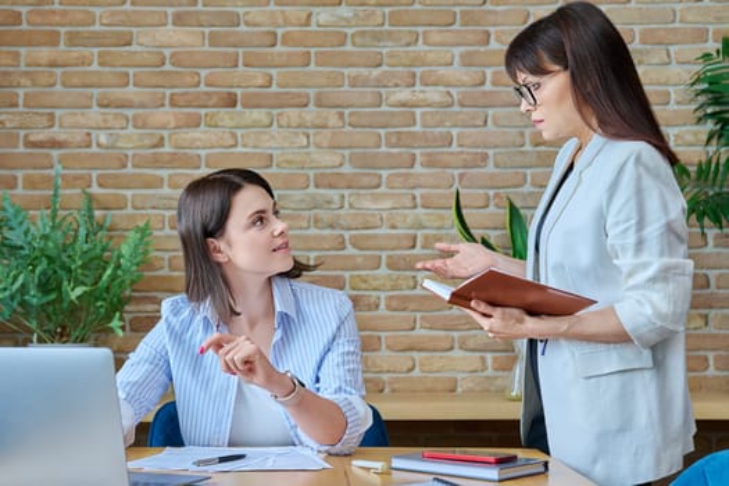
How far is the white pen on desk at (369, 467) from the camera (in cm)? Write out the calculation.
Edge pixels: (351, 464), (388, 467)
Physical size ≈ 7.7 cm
Size in pixels = sqrt((388 - 351)^2 + (467 - 464)^2) = 37 px
Focal length ≈ 1750 px
Distance from the camera = focal length * physical size / size in pixels = 1750 * 7.7 / 37 = 364.2 cm
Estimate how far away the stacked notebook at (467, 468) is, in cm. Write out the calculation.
Edge pixels: (390, 463), (544, 470)
Physical size ≈ 31.0 cm
Size in pixels = sqrt((544 - 390)^2 + (470 - 463)^2) = 154 px
Distance from the camera = focal length * physical size / size in pixels = 1750 * 31.0 / 154 = 352.3 cm
